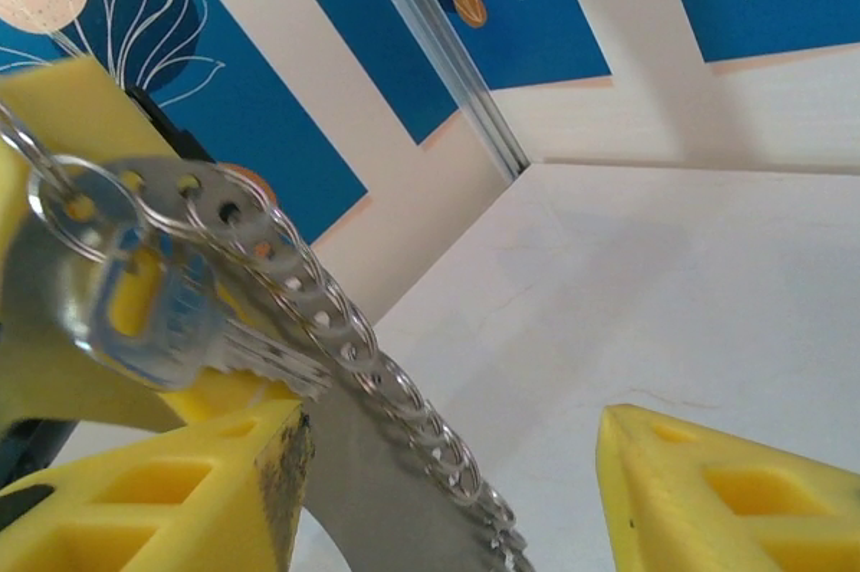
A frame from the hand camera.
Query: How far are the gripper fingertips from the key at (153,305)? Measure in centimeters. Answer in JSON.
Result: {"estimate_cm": 5.2}
